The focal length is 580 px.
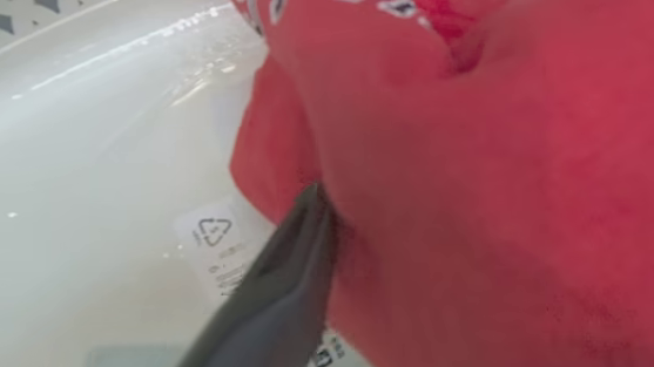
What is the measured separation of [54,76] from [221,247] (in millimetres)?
66

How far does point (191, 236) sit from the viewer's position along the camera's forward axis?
18.2 centimetres

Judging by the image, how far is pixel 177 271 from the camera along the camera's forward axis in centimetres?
18.3

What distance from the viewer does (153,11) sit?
0.17 m

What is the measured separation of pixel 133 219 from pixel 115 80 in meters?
0.04

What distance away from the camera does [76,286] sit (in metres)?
0.18

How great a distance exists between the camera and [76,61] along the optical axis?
0.582ft

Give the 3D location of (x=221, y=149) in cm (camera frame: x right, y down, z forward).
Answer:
(-3.0, -1.0, 18.0)

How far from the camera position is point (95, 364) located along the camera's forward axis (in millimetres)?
184

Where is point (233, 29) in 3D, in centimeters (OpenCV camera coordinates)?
(-2.7, -4.5, 17.6)

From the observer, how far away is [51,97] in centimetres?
18.1

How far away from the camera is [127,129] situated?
18.1 cm

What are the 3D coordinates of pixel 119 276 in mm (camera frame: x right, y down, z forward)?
(-58, 26, 184)

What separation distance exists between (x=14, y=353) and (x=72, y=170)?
54 millimetres

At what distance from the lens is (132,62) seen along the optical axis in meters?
0.18
